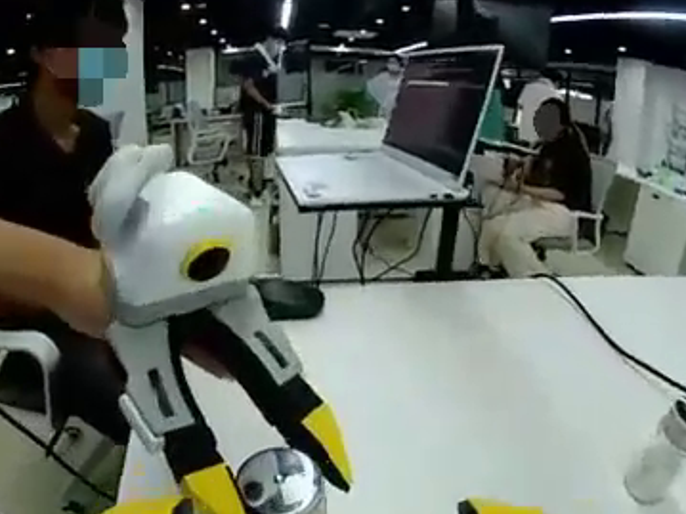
How far apart are the point at [404, 201] and the point at [514, 385] in real space, point to point? (Unit: centimetres) Leave out the unit.
30.1
How much distance separates the camera from the point at [568, 209]? (Unit: centimetres) Leave out the unit.
187.9
Estimate the camera's range to the point at [535, 119]. (Unit: centimetres) Leave out the unit.
211.9
Report the point-to-point distance between the point at [535, 119] and the point at [362, 453]. (Unit: centimetres) Leave out the unit.
237.3
Work out how far the point at [492, 23] is from the point at [136, 247]. (Unit: centimetres) Leave out the unit.
194.4
the depth at the point at [404, 201]? (Unit: centimetres) Leave out the unit.
57.2
Is the gap between the camera and the point at [514, 385] smaller than 80 cm?
Yes.
